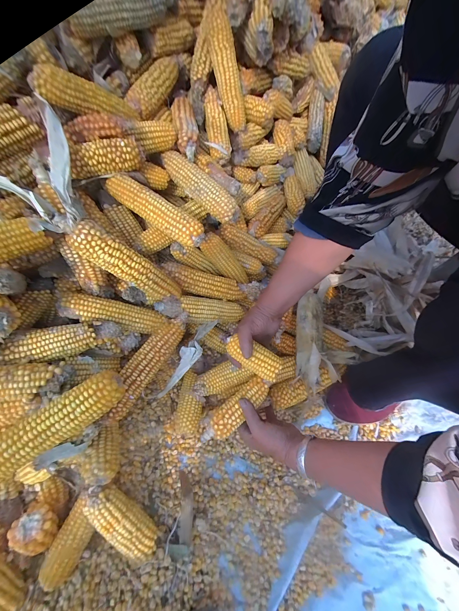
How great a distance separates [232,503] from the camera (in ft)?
1.281

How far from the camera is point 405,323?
17.86 inches

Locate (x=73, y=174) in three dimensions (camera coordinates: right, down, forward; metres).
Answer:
(-0.230, -0.192, 0.335)

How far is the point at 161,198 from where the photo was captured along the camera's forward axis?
36.7cm

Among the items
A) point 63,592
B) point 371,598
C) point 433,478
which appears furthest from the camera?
point 371,598

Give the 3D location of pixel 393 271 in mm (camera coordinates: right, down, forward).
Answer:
(341, -70, 472)

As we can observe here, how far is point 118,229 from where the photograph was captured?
1.328 feet

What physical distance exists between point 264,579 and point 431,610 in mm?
275

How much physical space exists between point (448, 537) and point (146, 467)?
388 mm

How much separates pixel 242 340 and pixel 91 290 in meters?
0.262

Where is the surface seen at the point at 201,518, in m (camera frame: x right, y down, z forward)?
(-0.045, 0.338, 0.361)

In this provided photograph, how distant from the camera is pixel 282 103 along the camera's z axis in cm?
57.4

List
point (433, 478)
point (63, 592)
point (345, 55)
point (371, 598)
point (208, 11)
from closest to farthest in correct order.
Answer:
point (433, 478) → point (63, 592) → point (371, 598) → point (208, 11) → point (345, 55)

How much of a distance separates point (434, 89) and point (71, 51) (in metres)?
0.449

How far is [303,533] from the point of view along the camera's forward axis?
38.2cm

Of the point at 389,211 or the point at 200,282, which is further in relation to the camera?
the point at 200,282

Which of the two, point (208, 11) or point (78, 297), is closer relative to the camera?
point (78, 297)

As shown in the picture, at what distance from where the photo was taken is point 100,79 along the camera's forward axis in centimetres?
34.4

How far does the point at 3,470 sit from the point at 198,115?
631 mm

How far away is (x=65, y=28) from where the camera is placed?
309 millimetres

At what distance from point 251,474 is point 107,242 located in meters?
0.470

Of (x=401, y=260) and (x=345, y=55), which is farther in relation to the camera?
(x=345, y=55)

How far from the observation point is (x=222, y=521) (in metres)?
0.377
